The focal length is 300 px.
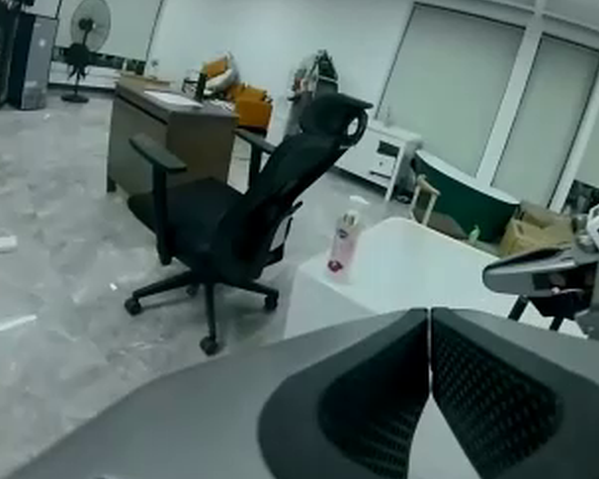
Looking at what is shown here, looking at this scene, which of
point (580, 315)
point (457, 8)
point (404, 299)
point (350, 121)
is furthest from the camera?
point (457, 8)

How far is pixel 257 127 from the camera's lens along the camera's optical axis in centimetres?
441.2

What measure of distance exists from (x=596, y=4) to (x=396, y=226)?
10.796ft

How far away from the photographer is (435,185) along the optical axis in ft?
8.901

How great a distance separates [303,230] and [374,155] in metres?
1.481

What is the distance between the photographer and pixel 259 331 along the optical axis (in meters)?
1.415

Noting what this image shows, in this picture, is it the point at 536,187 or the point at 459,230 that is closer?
the point at 459,230

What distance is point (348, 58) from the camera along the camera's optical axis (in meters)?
3.604

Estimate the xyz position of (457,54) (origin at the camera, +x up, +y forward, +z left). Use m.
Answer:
(2.216, 2.765, -1.751)

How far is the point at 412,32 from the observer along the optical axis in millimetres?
3034

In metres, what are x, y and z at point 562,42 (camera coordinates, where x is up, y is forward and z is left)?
(2.152, 1.922, -2.745)

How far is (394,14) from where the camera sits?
3.049 metres

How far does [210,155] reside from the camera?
1.750 m

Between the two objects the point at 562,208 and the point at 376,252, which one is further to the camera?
the point at 562,208

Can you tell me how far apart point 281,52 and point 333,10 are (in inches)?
41.07

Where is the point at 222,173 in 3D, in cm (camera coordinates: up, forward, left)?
(38.0, 187.8, 47.3)

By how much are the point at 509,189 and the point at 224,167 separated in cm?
300.7

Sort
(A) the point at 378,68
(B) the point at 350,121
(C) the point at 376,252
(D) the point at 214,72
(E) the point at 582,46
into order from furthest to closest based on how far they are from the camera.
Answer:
(D) the point at 214,72, (A) the point at 378,68, (E) the point at 582,46, (C) the point at 376,252, (B) the point at 350,121

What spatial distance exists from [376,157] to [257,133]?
2053 mm

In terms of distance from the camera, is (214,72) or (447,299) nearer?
(447,299)

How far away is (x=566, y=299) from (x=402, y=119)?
371.4cm

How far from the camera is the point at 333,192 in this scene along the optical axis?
10.153 ft

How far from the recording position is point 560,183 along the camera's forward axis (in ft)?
7.835
